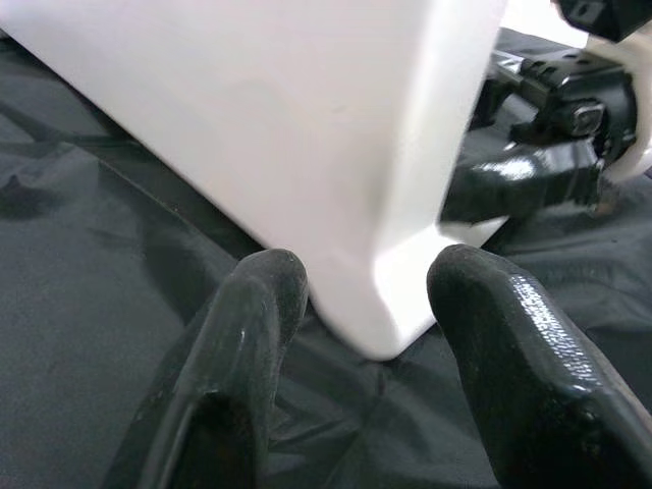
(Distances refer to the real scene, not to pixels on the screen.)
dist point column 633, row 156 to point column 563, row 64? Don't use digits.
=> Fifty-seven millimetres.
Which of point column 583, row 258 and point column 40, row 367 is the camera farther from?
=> Point column 583, row 258.
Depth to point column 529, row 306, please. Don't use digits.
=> Sixty-five millimetres.
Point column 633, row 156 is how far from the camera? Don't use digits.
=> One hundred ninety-six millimetres.
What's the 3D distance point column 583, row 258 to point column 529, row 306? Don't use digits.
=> Two hundred nineteen millimetres.
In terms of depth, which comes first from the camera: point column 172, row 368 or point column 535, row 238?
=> Point column 172, row 368.
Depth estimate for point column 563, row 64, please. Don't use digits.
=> One hundred eighty-six millimetres.
